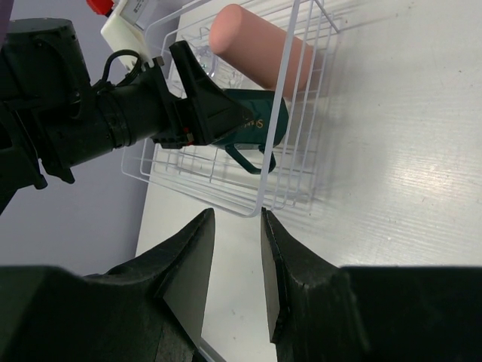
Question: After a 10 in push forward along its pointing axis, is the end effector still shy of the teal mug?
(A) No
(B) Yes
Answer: (A)

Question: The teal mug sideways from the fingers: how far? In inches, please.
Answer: right 0.3 in

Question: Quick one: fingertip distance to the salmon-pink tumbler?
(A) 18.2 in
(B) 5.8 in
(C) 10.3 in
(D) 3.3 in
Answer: (C)

